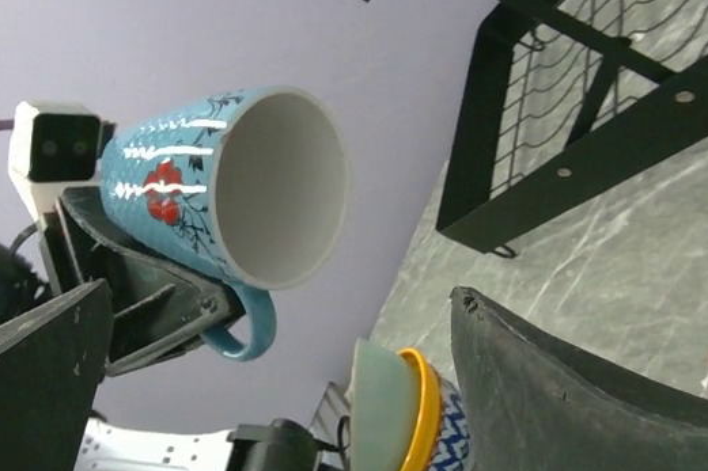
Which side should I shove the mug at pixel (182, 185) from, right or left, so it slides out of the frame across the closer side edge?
Right

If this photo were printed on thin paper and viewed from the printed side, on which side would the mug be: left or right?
Left

